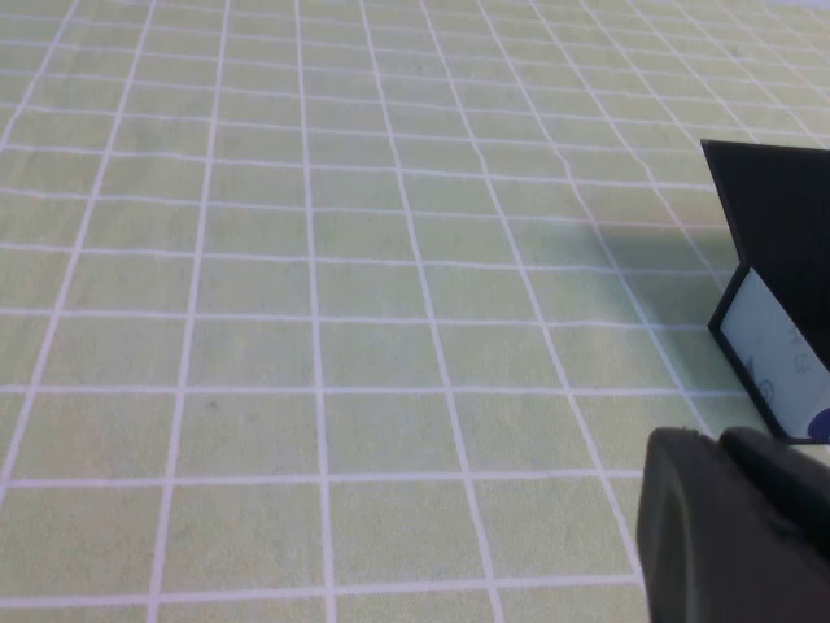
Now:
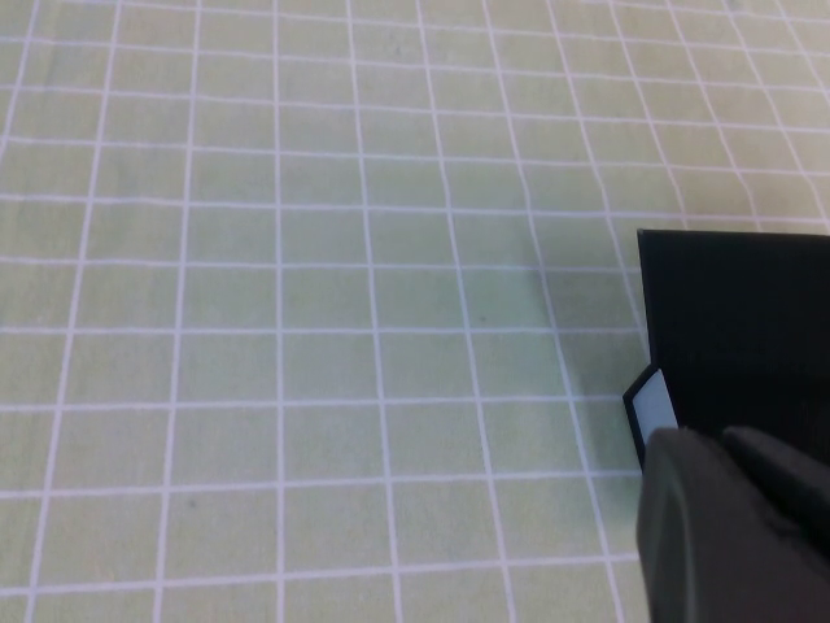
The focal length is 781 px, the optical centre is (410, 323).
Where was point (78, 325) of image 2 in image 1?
[85, 245]
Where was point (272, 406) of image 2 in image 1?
[307, 321]
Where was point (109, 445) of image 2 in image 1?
[114, 347]
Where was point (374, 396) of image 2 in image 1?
[423, 316]
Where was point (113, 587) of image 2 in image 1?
[109, 483]
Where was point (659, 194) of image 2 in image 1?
[702, 173]
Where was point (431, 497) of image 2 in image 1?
[501, 408]
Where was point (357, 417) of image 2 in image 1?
[405, 333]
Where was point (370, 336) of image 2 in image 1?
[413, 267]
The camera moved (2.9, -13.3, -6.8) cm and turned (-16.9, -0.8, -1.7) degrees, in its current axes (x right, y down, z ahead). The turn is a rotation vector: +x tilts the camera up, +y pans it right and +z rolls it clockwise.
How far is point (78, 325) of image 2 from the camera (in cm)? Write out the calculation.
In image 1: (85, 245)
Lens distortion: small
With the camera's turn undone = (85, 245) rotated by (16.9, 0.8, 1.7) degrees = (79, -11)
Parallax in y = -11 − 325 = -336 px
Pixels from centre = -11 − 323 = -334 px
Depth = (focal length × move down − pixels from centre × move ahead) / parallax = (781 × (-13.3) − (-334) × (-6.8)) / (-336) = (-10387.3 − 2271.2) / (-336) = -12658.5 / (-336) = 37.7 cm
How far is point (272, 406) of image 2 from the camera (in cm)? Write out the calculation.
In image 1: (307, 321)
Lens distortion: small
With the camera's turn undone = (307, 321) rotated by (16.9, 0.8, 1.7) degrees = (317, 81)
Parallax in y = 81 − 406 = -325 px
Pixels from centre = 81 − 323 = -242 px
Depth = (focal length × move down − pixels from centre × move ahead) / parallax = (781 × (-13.3) − (-242) × (-6.8)) / (-325) = (-10387.3 − 1645.6) / (-325) = -12032.9 / (-325) = 37.0 cm
